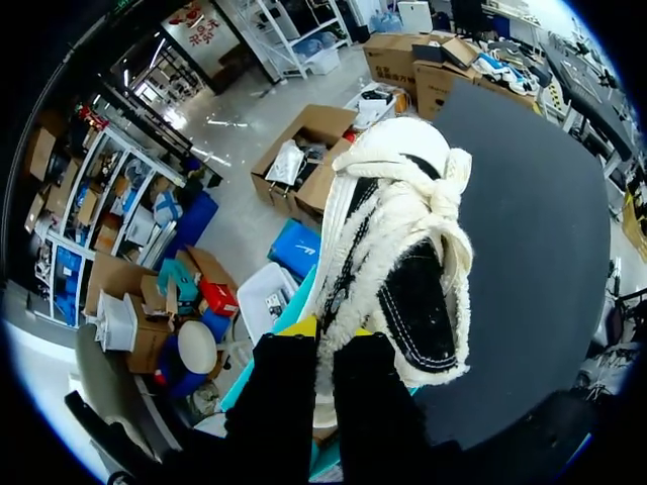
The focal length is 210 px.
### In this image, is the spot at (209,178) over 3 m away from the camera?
no

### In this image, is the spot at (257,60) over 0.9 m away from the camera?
yes

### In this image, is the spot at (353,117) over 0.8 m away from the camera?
yes

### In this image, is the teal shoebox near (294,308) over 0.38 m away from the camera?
no

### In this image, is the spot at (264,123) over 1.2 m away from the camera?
yes

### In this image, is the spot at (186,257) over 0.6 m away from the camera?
yes

